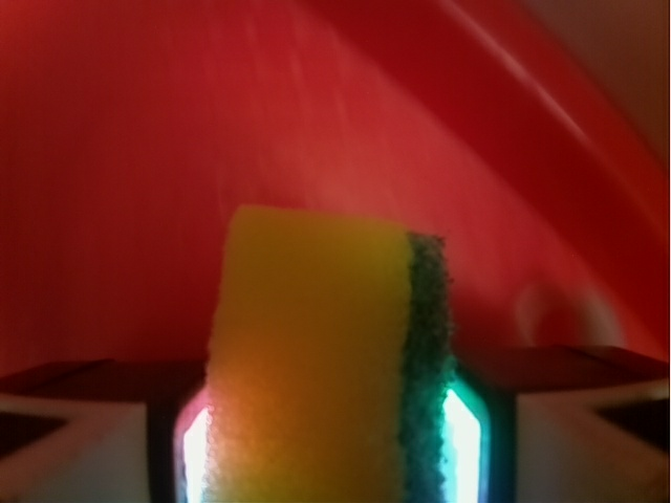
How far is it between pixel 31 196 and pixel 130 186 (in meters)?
0.02

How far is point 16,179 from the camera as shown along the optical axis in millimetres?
72

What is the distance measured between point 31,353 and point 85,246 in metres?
0.03

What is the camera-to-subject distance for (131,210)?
3.00 inches

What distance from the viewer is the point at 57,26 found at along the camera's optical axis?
0.237 feet

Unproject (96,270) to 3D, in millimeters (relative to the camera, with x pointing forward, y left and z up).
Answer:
(75, 50, -3)

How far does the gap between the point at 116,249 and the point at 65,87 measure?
0.04m

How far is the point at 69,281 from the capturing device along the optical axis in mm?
74

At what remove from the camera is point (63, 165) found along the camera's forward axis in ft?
0.24

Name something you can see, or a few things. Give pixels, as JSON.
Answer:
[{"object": "sponge", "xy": [326, 367]}, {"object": "red tray", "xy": [211, 126]}]

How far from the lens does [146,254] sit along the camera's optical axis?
7.7 cm

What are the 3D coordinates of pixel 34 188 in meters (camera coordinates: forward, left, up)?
(0.072, 0.064, 0.015)

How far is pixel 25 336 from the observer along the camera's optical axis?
0.239ft

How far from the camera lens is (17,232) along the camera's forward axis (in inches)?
2.84

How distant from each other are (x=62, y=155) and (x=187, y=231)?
0.107 ft
